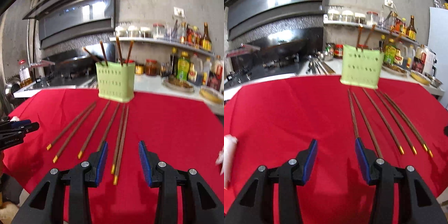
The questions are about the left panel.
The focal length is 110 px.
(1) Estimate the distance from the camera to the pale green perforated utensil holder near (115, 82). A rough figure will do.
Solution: 369 millimeters
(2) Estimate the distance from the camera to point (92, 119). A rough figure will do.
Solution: 309 millimeters
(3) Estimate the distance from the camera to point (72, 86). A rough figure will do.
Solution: 585 millimeters
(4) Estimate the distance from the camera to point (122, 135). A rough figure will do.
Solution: 242 millimeters
